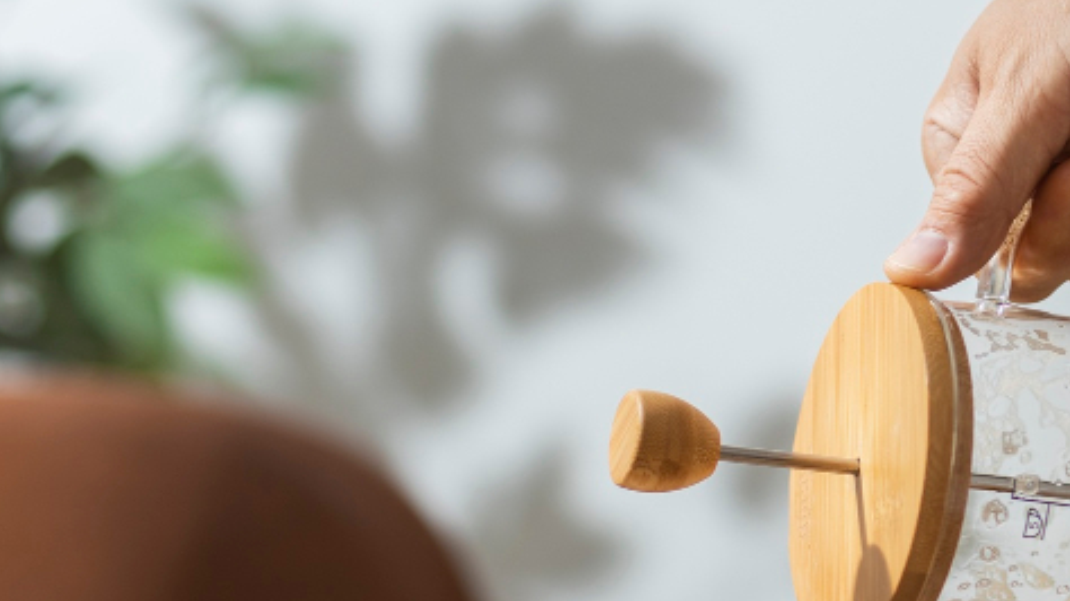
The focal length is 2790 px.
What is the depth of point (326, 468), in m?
1.111
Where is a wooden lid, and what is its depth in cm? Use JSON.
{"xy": [899, 480], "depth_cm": 64.7}
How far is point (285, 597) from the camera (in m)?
1.094
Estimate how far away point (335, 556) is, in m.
1.102
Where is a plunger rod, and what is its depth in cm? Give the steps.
Pixel: (687, 446)
Edges: (612, 437), (861, 471)
Apparent size = √((861 - 612)² + (471 - 437)²) = 251 px
True size ≈ 5.9 cm
Depth = focal length × true size / apparent size = 2790 × 5.9 / 251 = 65.6 cm
